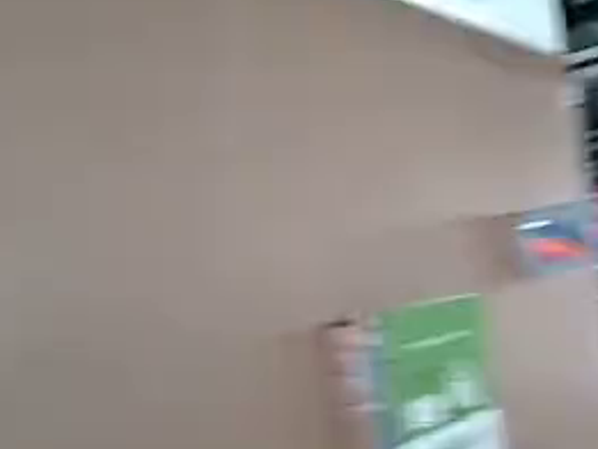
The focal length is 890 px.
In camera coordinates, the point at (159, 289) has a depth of 59.2 cm.
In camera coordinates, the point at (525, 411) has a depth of 98.7 cm.
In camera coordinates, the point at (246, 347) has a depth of 64.5 cm.
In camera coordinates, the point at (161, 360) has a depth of 58.1 cm.
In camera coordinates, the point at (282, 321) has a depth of 68.3 cm.
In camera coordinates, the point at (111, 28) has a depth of 60.7 cm.
